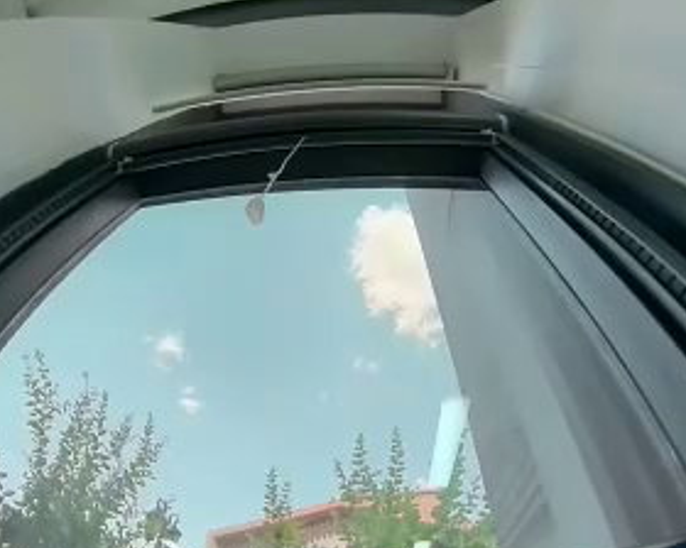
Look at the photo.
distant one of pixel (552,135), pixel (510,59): pixel (510,59)
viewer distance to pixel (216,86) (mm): 1194
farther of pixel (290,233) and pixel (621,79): pixel (290,233)
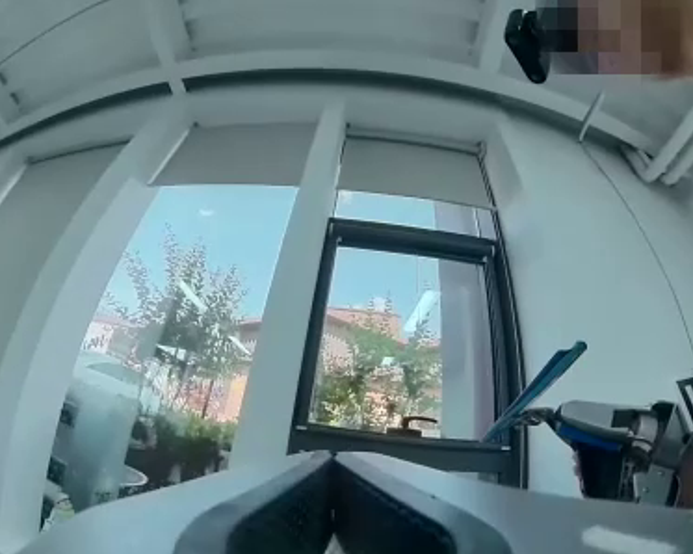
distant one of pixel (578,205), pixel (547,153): pixel (547,153)
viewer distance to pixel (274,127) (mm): 1439
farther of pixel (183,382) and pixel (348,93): pixel (348,93)
